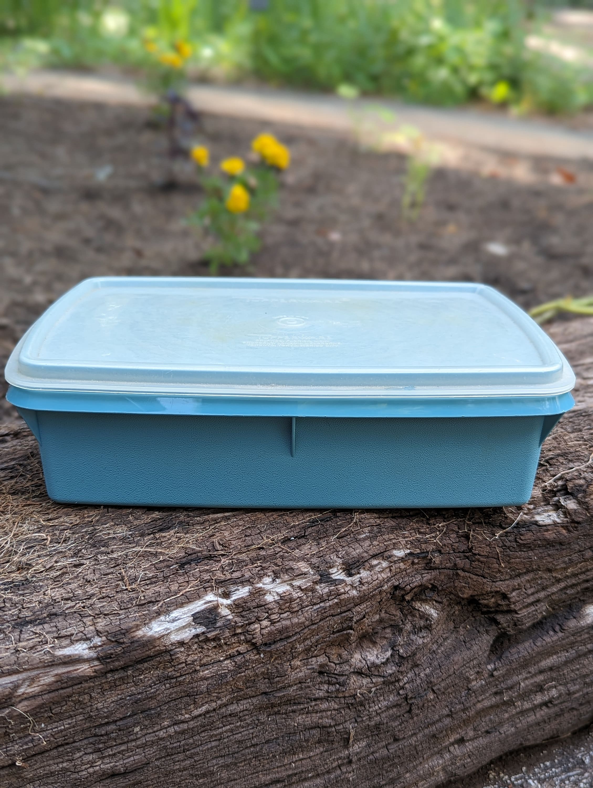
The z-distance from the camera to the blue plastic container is 509 millimetres.
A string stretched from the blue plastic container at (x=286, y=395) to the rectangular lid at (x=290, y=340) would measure 45 millimetres.
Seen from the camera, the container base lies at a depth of 530 millimetres.
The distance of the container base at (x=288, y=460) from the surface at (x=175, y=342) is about 77 millimetres.
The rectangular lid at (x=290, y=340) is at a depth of 545 millimetres.
